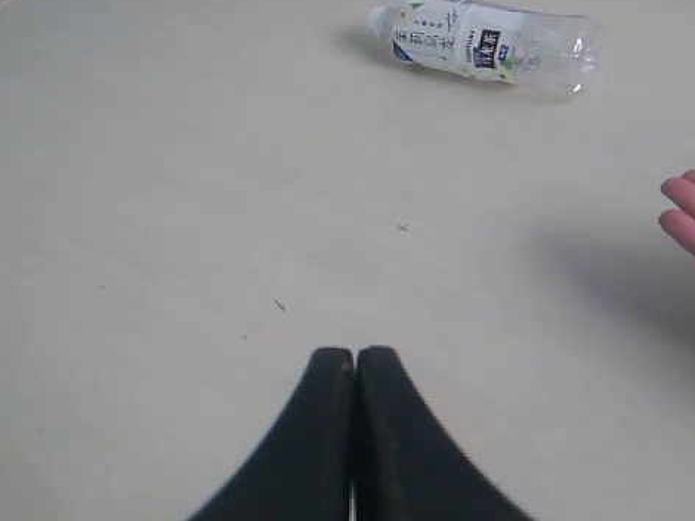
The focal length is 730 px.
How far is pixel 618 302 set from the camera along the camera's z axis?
17.95 inches

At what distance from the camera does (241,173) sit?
0.605 metres

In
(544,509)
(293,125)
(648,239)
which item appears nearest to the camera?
(544,509)

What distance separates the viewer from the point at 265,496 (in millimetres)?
77

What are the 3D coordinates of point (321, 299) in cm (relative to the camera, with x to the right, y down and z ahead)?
(-1.8, 2.7, 50.4)

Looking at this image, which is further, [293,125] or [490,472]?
[293,125]

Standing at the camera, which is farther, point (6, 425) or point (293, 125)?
point (293, 125)

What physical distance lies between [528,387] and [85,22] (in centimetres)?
66.4

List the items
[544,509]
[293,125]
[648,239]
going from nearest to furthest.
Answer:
[544,509] < [648,239] < [293,125]

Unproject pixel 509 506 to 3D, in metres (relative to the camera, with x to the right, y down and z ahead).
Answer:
(0.016, 0.025, 0.077)

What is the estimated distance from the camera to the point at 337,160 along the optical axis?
1.945 ft

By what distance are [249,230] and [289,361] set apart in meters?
0.127

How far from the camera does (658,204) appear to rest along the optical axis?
0.499m

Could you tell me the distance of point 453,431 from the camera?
1.392 feet

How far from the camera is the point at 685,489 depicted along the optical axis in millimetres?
381

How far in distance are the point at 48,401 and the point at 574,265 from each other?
0.356 metres

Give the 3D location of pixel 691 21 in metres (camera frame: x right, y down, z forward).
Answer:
(0.297, -0.207, 0.620)

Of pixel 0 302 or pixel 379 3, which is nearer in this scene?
pixel 0 302

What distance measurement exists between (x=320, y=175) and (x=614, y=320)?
252 mm

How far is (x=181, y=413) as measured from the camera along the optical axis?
467 millimetres

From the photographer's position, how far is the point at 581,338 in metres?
0.446

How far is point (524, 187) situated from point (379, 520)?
0.478 meters

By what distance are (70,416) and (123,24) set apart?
1.620 feet
